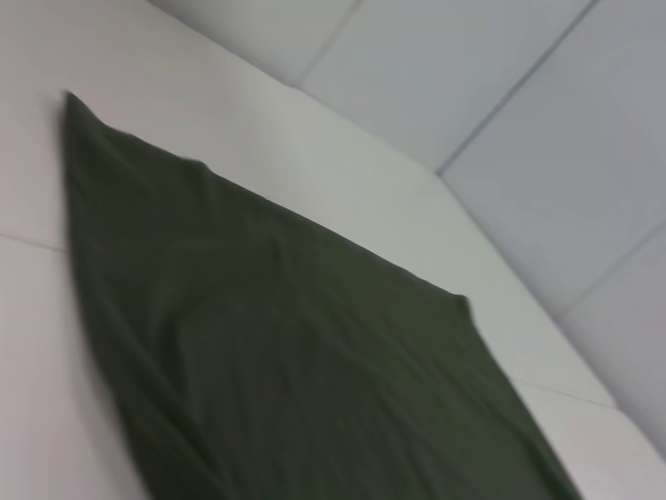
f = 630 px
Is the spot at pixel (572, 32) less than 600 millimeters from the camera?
No.
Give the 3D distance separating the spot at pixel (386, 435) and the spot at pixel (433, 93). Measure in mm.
851
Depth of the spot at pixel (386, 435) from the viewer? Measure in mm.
473
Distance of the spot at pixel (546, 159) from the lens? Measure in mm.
1174
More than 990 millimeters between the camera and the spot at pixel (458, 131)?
Yes.
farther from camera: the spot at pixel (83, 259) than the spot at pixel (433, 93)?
No.
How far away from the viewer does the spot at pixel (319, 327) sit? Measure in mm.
525
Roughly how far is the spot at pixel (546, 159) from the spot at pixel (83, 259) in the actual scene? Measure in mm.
974
